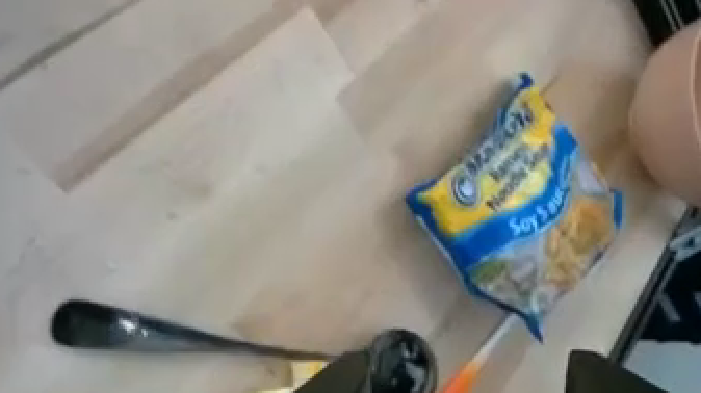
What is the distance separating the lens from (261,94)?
13.23 inches

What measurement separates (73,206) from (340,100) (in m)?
0.14

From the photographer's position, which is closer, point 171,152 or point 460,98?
point 171,152

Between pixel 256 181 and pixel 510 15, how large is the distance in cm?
22.6

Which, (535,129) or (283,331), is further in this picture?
(535,129)

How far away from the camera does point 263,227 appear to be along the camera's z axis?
12.87 inches

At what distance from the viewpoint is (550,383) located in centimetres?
43.1

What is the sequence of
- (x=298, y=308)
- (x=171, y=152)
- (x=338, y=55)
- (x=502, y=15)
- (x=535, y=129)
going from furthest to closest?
(x=502, y=15), (x=535, y=129), (x=338, y=55), (x=298, y=308), (x=171, y=152)

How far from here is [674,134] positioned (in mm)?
457

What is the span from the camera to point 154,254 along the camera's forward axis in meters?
0.30

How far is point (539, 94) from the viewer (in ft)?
1.51

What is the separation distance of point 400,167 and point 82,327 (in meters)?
0.19

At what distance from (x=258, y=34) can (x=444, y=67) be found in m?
0.12

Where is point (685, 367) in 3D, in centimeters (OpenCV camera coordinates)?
(107.5, 54.5, 203.3)

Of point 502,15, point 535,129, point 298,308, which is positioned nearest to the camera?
point 298,308

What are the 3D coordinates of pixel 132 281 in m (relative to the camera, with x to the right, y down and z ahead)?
(-0.091, 0.036, 0.289)

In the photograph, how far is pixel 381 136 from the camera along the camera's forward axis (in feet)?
1.23

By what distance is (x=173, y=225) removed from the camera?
0.30m

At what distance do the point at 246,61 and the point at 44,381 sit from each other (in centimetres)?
16.7

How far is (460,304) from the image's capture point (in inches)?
15.52

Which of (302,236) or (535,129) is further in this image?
(535,129)

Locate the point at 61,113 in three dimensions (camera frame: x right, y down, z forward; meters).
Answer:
(-0.114, -0.032, 0.283)

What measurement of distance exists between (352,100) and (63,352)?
0.614 feet
